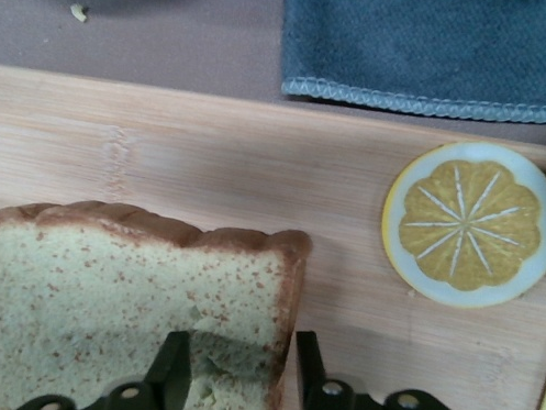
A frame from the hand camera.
What's the camera's distance to the slice near (103, 305), in inches? 6.4 in
So how far is the surface at (197, 388) from the slice near (103, 305), in inches? 1.9 in
how far is the surface at (107, 120) from the surface at (511, 306) in real life
Use inches. 6.7 in
Give the 3D distance separating the surface at (545, 276) and the surface at (111, 273). Use inches. 6.2 in
Please tell me the depth of the surface at (486, 301) as seen from the camera. Use inches. 6.0 in
